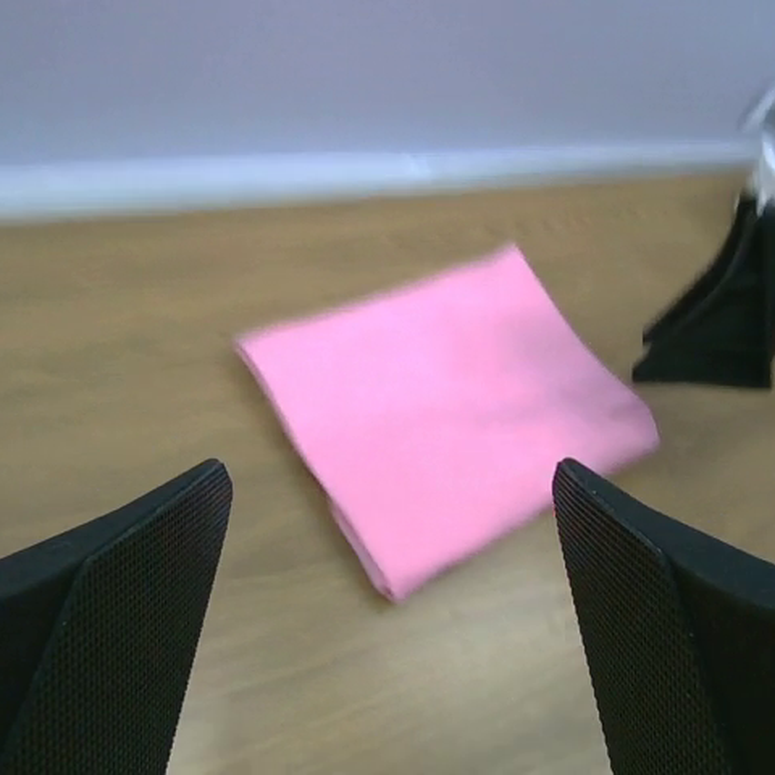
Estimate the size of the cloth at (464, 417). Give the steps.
True span ≈ 20.0 cm
Edges: (390, 292), (525, 521)
Apparent span = √((525 − 390)² + (521 − 292)²) = 266 px
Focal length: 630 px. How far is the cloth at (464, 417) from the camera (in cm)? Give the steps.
Depth = focal length × true span ÷ apparent span = 630 × 20.0 ÷ 266 = 47.4 cm
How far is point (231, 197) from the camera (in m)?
0.503
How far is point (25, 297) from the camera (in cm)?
41.1
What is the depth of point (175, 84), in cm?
47.8
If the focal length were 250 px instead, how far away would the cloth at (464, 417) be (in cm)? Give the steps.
Depth = focal length × true span ÷ apparent span = 250 × 20.0 ÷ 266 = 18.8 cm
